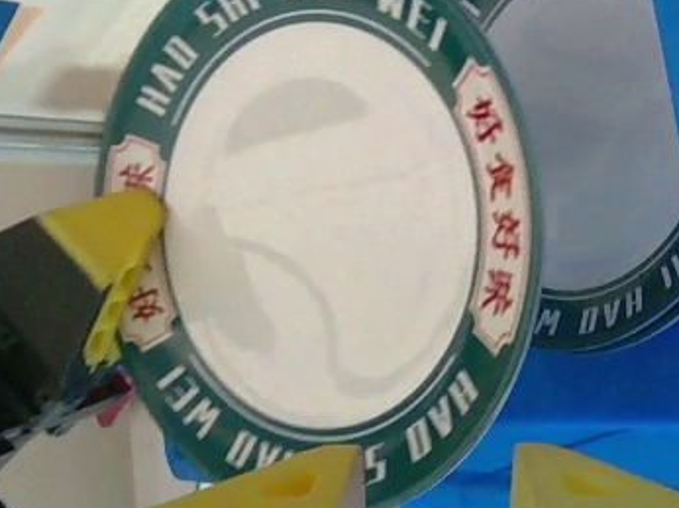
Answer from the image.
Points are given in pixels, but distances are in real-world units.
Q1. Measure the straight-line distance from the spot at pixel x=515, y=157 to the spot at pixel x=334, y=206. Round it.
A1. 0.07 meters.

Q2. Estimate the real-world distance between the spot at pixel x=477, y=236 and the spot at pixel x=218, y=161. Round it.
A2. 0.11 meters.

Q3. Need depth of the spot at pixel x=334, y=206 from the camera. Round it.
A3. 0.25 meters.

